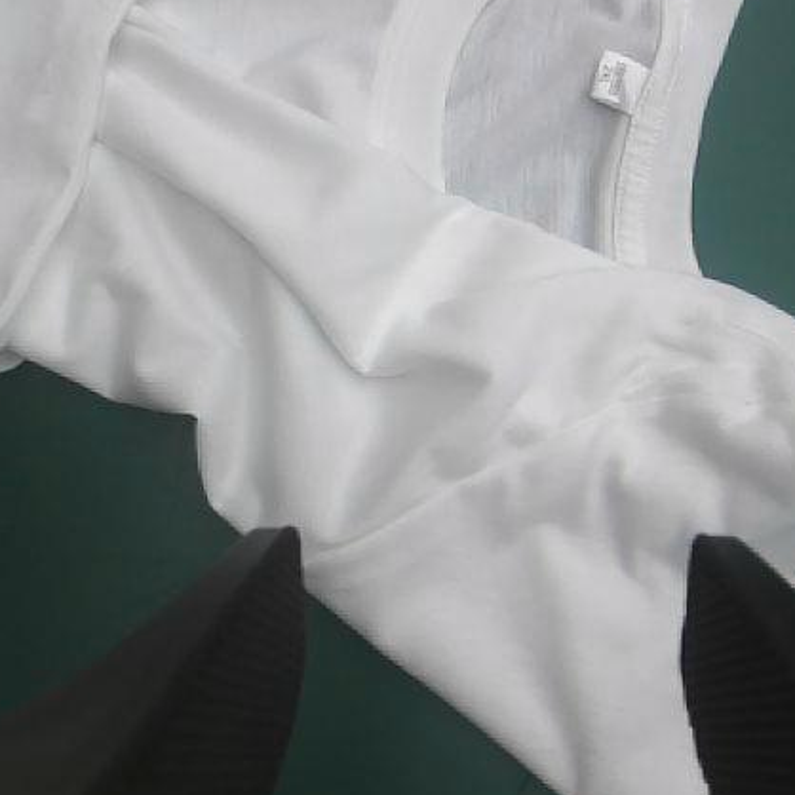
Prompt: Is the separation between the T-shirt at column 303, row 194 and the tool tip below 39 centimeters?
Response: yes

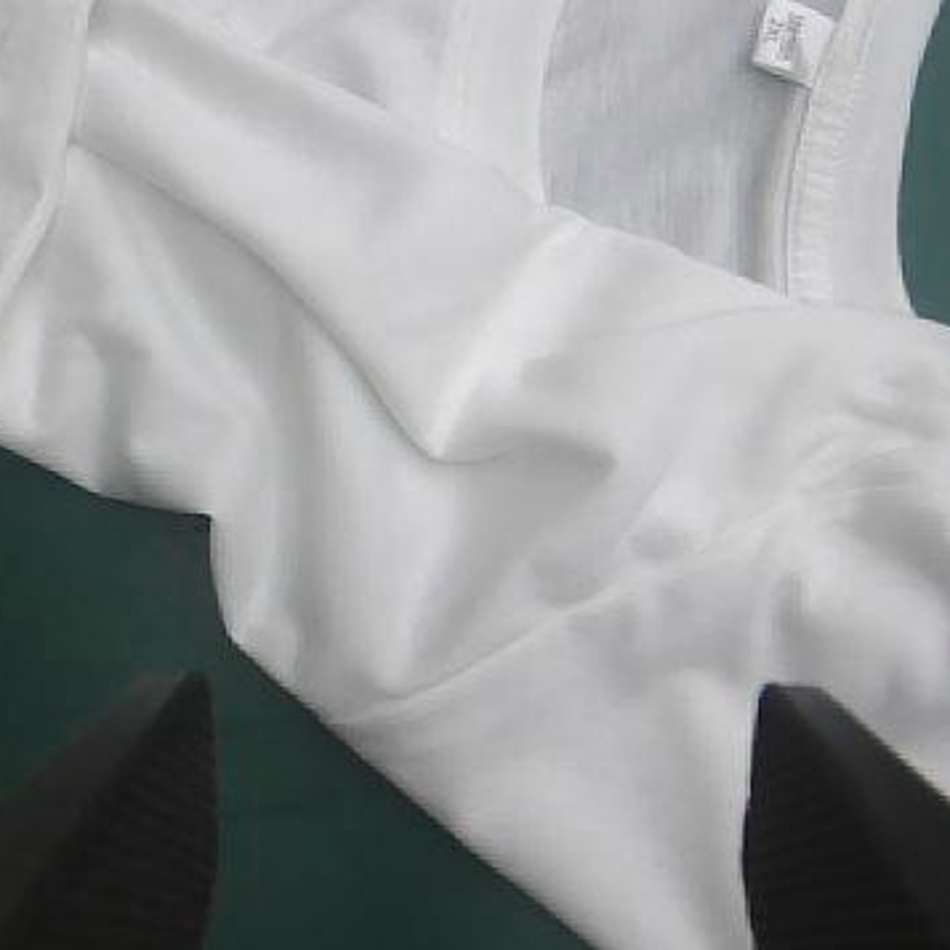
Prompt: Is the separation between the T-shirt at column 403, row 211 and the tool tip below 30 centimeters?
Response: yes

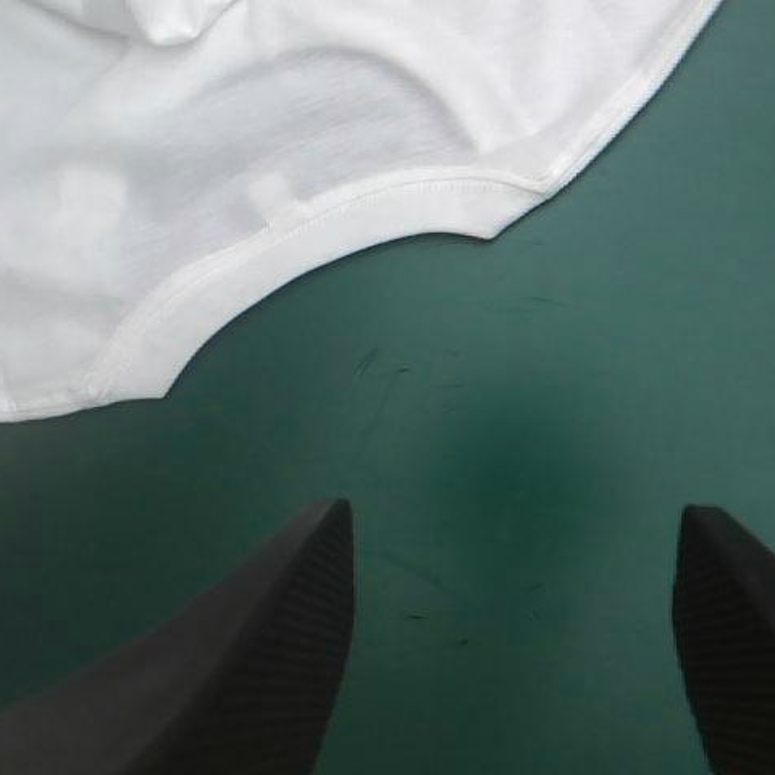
Prompt: Is the separation between the t-shirt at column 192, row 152 and the tool tip below 15 centimeters?
Response: no

